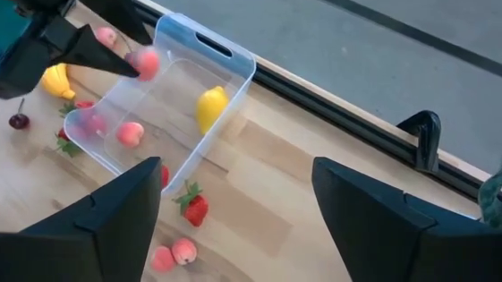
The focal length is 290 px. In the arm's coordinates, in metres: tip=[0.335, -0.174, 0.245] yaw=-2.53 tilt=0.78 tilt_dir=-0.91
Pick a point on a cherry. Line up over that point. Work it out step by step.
Cherry: pixel (19, 121)
Going straight down, the gripper lands at: (239, 225)
Offset right in the image ≈ -0.283 m
Offset up in the image ≈ 0.125 m
Image right, in the arm's axes = (cos(yaw), sin(yaw)) = (cos(-2.53), sin(-2.53)) = (-0.819, -0.574)
Image up, in the arm's axes = (-sin(yaw), cos(yaw)) = (0.574, -0.819)
Move = offset right · image right + offset up · image up = -0.283 · (-0.819, -0.574) + 0.125 · (0.574, -0.819) = (0.304, 0.060) m
Goal = tip + move = (0.335, -0.174) + (0.304, 0.060) = (0.639, -0.114) m
Distance to move = √(0.304² + 0.060²) = 0.310 m
Lined up to begin with (within 0.02 m)? 0.310 ≥ 0.02, so no
